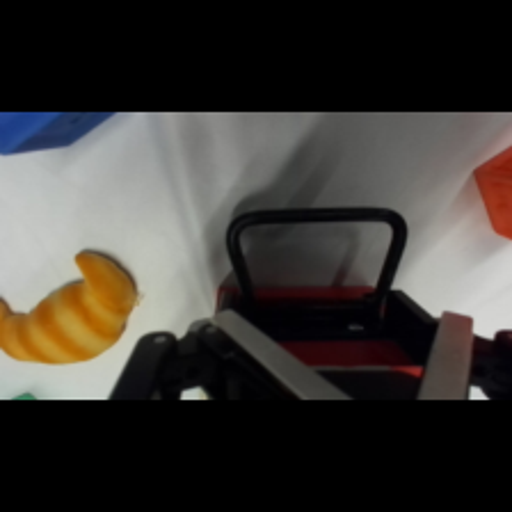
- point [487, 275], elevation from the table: 0 inches
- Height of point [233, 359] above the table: 4 inches
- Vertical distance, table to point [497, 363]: 4 inches
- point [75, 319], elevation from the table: 1 inch
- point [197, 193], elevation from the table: 0 inches
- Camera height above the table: 7 inches
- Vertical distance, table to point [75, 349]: 1 inch
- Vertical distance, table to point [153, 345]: 4 inches
